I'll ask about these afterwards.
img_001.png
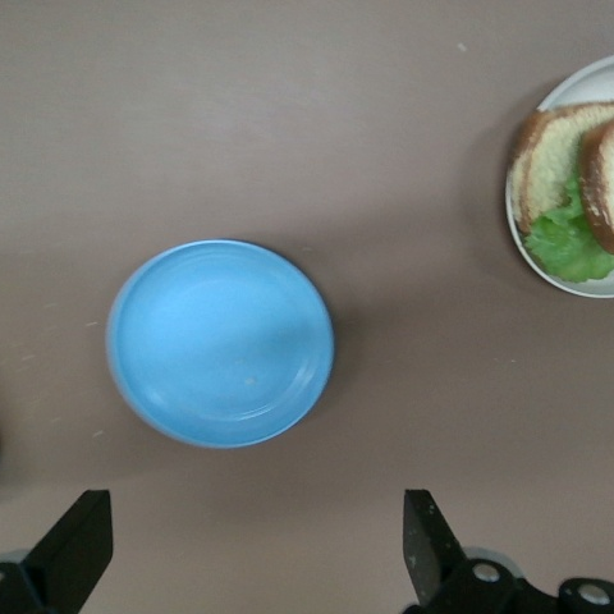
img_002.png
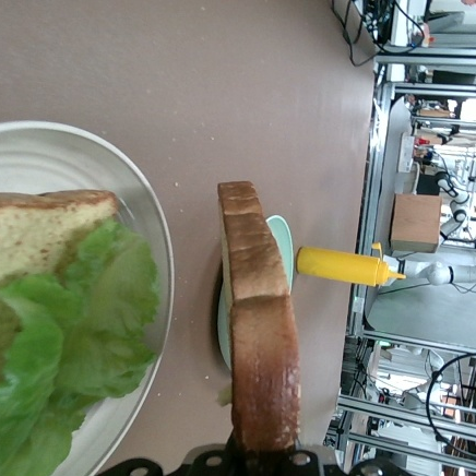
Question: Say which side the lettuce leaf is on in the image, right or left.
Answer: Left.

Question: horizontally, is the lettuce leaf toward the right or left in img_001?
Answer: Right.

